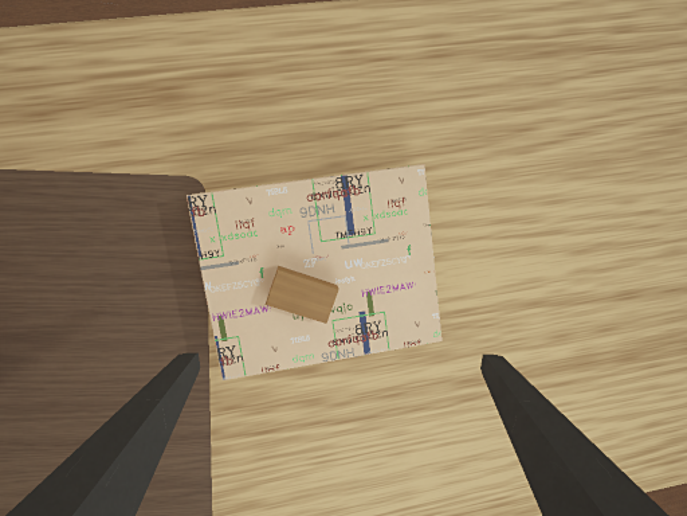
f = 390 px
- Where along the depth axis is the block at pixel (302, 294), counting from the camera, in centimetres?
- 28 centimetres.
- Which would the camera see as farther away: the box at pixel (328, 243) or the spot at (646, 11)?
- The spot at (646, 11).
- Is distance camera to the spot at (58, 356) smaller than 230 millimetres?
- No.
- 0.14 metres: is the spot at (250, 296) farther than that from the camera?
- Yes.
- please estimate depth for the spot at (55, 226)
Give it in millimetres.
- 302 millimetres.
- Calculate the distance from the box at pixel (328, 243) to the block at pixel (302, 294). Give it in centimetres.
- 4 centimetres.
